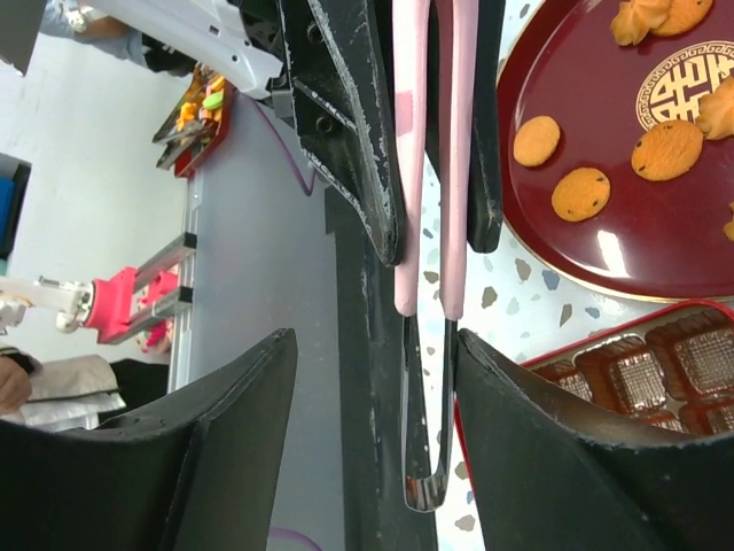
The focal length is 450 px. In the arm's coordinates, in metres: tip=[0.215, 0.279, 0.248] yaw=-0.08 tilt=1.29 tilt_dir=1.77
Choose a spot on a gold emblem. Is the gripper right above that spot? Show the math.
Gold emblem: pixel (692, 74)
Spot straight below the gripper: (605, 380)
Error right in the picture ≈ 0.085 m
Error up in the picture ≈ 0.202 m
Picture right, in the arm's axes = (cos(yaw), sin(yaw)) = (cos(-0.08), sin(-0.08)) = (0.997, -0.080)
Picture up, in the arm's axes = (-sin(yaw), cos(yaw)) = (0.080, 0.997)
Move = error right × picture right + error up × picture up = 0.085 × (0.997, -0.080) + 0.202 × (0.080, 0.997) = (0.101, 0.195) m
New position = tip + move = (0.215, 0.279) + (0.101, 0.195) = (0.316, 0.474) m
Distance to move = √(0.101² + 0.195²) = 0.220 m
Lined up (within 0.02 m)? 0.220 ≥ 0.02, so no
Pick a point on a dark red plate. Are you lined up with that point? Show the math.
Dark red plate: pixel (656, 243)
Spot straight below the gripper: (605, 380)
Error right in the picture ≈ 0.043 m
Error up in the picture ≈ 0.089 m
Picture right, in the arm's axes = (cos(yaw), sin(yaw)) = (cos(-0.08), sin(-0.08)) = (0.997, -0.080)
Picture up, in the arm's axes = (-sin(yaw), cos(yaw)) = (0.080, 0.997)
Move = error right × picture right + error up × picture up = 0.043 × (0.997, -0.080) + 0.089 × (0.080, 0.997) = (0.050, 0.085) m
New position = tip + move = (0.215, 0.279) + (0.050, 0.085) = (0.265, 0.364) m
Distance to move = √(0.050² + 0.085²) = 0.099 m
Lined up (within 0.02 m)? 0.099 ≥ 0.02, so no
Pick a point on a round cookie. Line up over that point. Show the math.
Round cookie: pixel (582, 194)
Spot straight below the gripper: (605, 380)
Error right in the picture ≈ 0.003 m
Error up in the picture ≈ 0.138 m
Picture right, in the arm's axes = (cos(yaw), sin(yaw)) = (cos(-0.08), sin(-0.08)) = (0.997, -0.080)
Picture up, in the arm's axes = (-sin(yaw), cos(yaw)) = (0.080, 0.997)
Move = error right × picture right + error up × picture up = 0.003 × (0.997, -0.080) + 0.138 × (0.080, 0.997) = (0.014, 0.137) m
New position = tip + move = (0.215, 0.279) + (0.014, 0.137) = (0.229, 0.416) m
Distance to move = √(0.014² + 0.137²) = 0.138 m
Lined up before the move (within 0.02 m)? 0.138 ≥ 0.02, so no
